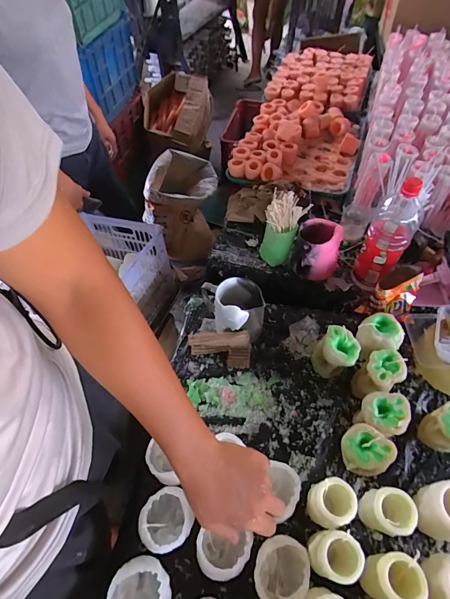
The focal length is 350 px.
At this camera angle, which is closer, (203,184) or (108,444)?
(108,444)

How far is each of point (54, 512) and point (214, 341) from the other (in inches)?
14.10

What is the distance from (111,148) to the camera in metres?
1.191

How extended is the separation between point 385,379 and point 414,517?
0.642 ft

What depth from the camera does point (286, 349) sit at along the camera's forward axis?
2.232 feet

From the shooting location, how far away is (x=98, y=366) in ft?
1.236

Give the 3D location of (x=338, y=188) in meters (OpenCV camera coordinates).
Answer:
(0.300, -0.293, 0.939)

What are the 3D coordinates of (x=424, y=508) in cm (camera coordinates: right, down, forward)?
(26.5, 27.7, 47.1)

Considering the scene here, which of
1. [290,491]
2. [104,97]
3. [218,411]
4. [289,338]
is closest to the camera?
[290,491]

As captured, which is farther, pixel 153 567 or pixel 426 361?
pixel 426 361

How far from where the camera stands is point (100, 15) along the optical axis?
3.963ft

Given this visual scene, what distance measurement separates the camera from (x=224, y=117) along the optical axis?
88.14 inches

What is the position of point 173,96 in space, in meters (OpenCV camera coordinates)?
(-0.247, -0.969, 1.687)

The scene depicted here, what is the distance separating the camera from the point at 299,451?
583mm

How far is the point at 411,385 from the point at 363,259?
0.261m

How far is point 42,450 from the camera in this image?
34.8 centimetres

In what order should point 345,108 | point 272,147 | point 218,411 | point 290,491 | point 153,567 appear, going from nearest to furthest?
point 153,567 < point 290,491 < point 218,411 < point 272,147 < point 345,108

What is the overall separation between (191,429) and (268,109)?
1.049 m

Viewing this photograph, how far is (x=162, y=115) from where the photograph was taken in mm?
1685

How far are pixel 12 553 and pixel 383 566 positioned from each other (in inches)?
15.61

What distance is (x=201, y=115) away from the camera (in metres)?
1.617

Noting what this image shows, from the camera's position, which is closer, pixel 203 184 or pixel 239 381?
pixel 239 381

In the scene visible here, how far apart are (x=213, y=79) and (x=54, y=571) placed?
2.701 metres
